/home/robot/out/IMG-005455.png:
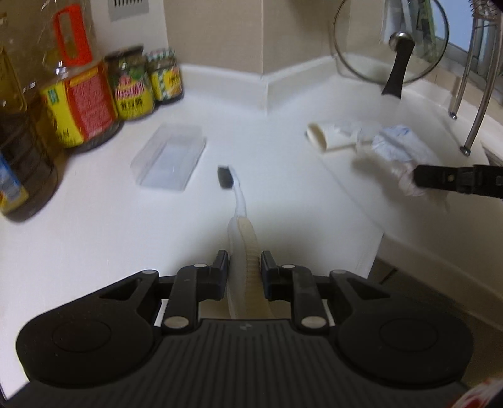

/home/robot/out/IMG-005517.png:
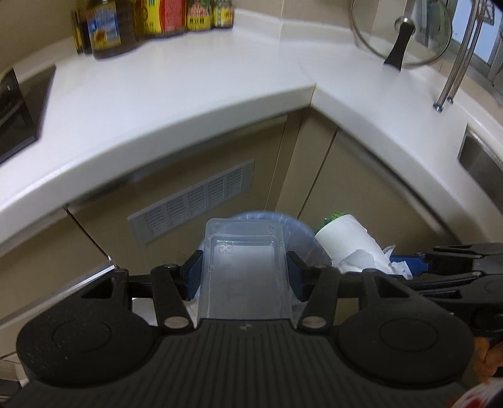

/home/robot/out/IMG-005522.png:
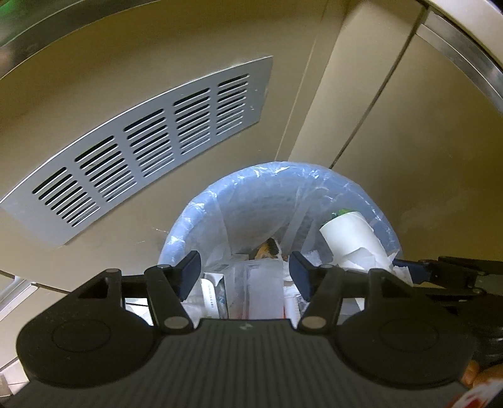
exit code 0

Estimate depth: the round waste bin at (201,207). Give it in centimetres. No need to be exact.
22 centimeters
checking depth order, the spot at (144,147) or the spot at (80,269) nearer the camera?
The spot at (144,147)
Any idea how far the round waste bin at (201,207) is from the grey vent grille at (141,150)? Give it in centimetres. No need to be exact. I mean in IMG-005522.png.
8 centimeters
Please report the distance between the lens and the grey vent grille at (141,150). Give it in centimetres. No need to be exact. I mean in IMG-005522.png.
16 centimeters
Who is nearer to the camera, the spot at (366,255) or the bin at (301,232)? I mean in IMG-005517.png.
The spot at (366,255)
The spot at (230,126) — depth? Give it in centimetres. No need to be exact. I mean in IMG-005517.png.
27 centimeters
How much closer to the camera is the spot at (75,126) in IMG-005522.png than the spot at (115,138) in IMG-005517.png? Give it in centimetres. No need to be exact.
10 centimeters
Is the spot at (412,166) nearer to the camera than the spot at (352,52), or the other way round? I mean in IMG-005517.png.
The spot at (412,166)
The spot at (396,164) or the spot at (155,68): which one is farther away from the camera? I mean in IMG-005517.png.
The spot at (155,68)
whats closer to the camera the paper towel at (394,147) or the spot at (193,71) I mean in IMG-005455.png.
The paper towel at (394,147)
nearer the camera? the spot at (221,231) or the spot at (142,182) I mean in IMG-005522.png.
The spot at (142,182)
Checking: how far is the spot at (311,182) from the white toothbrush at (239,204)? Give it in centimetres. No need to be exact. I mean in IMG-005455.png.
8 centimeters
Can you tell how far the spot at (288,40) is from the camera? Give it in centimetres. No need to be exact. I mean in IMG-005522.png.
16 centimeters
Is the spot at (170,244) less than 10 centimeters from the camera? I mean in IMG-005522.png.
No
